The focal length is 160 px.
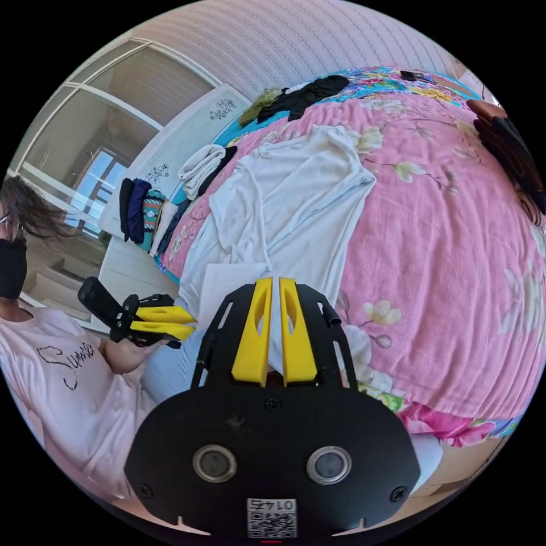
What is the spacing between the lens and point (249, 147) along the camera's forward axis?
558 mm

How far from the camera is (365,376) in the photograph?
0.502 feet

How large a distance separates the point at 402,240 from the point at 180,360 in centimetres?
53.7

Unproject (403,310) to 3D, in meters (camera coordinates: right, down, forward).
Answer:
(0.145, 0.035, 0.141)

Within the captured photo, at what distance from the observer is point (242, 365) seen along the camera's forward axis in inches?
2.41

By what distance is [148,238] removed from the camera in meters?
0.676

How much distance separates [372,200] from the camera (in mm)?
191

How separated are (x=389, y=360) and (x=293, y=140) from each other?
1.944 feet

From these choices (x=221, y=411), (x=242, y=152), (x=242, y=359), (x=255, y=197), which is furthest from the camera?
(x=242, y=152)

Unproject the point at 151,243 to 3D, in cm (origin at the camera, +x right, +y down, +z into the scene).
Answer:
(-67.4, -19.5, 70.9)

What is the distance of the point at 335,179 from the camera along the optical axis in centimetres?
23.8

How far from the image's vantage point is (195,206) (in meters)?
0.647

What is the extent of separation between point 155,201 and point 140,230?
0.565 ft

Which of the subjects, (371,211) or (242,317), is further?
(371,211)

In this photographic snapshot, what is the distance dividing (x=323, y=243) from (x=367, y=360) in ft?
0.536

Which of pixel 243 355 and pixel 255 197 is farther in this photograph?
pixel 255 197

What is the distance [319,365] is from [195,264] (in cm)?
45.4

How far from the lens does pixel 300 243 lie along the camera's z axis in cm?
24.5

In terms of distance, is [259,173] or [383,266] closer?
[383,266]

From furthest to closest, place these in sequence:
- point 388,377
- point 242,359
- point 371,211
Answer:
point 371,211
point 388,377
point 242,359

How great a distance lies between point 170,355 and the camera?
0.360 metres

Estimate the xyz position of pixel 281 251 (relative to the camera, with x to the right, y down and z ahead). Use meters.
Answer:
(0.012, -0.046, 0.262)

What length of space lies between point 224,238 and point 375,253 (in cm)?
32.4
